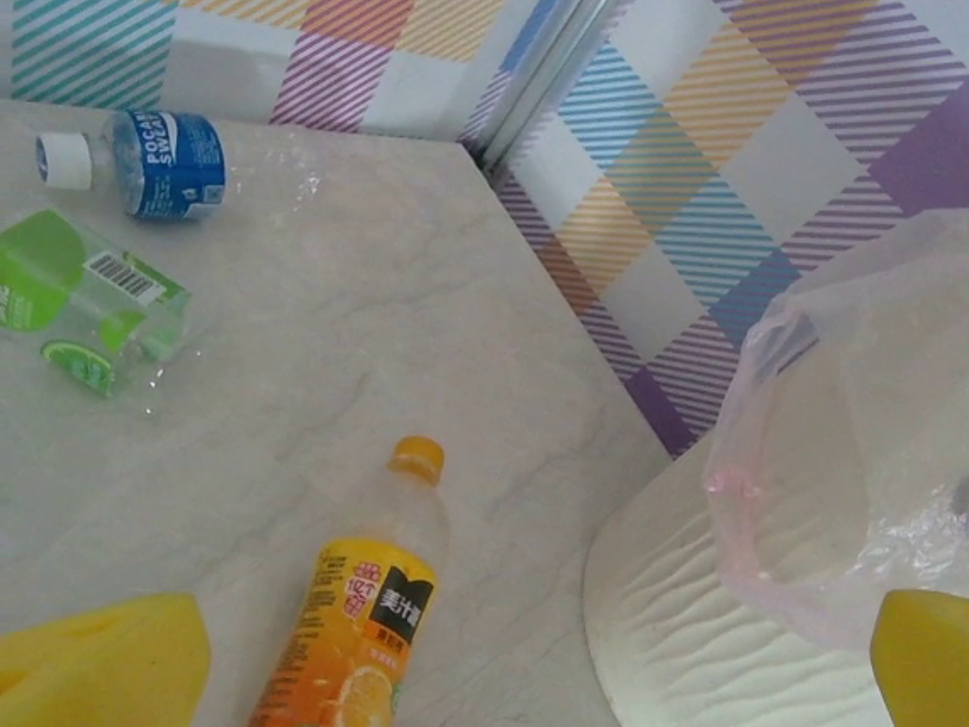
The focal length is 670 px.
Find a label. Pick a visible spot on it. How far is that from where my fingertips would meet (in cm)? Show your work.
Where the fingertips would meet: at (539, 628), depth ≈ 9.3 cm
Label: at (182, 162), depth ≈ 39.1 cm
Ahead = object depth - fingertip depth = 39.1 - 9.3 = 29.8 cm
Right of the fingertips ≈ -20.9 cm
Down from the fingertips ≈ -16.2 cm
Distance = √(ahead² + right² + down²) = √(29.8² + (-20.9)² + (-16.2)²) = 39.8 cm
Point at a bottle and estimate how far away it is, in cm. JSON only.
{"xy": [323, 717], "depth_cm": 26.3}
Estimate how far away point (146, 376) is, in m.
0.364
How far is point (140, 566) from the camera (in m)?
0.310
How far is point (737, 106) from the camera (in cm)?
56.5
